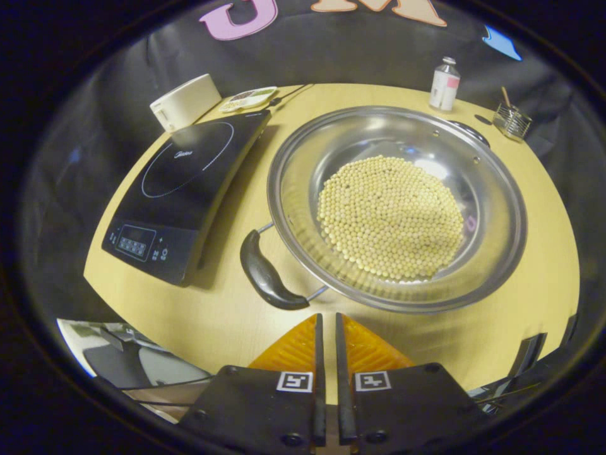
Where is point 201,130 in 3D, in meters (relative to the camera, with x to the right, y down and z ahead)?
(-0.213, -0.221, 0.329)

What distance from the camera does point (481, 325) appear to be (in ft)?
0.43

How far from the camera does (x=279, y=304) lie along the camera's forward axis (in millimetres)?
125

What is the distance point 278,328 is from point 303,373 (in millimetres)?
132

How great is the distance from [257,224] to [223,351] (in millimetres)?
182

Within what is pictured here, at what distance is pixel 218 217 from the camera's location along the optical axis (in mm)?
271

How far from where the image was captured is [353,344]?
0.307 feet

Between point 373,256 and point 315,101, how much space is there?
44.8cm

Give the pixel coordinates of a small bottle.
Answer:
(444, 83)

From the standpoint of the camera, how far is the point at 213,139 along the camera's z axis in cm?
29.6

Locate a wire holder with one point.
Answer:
(512, 121)

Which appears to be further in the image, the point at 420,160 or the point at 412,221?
the point at 420,160

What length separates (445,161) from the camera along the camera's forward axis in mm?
215

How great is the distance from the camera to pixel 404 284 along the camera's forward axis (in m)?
0.17

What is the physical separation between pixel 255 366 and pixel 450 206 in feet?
0.86

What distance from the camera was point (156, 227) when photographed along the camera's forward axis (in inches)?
8.68

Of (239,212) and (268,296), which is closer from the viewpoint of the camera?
(268,296)

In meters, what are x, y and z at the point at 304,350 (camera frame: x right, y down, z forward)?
(-0.001, 0.073, 0.089)

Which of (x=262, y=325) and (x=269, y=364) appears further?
(x=262, y=325)
